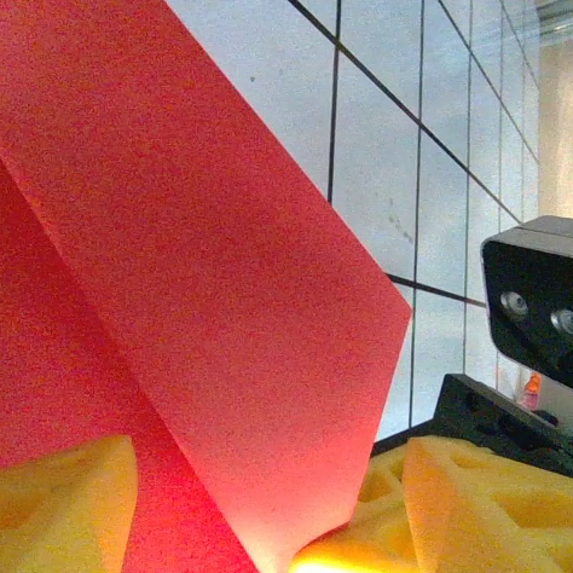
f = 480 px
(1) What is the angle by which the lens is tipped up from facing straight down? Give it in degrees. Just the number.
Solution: 54
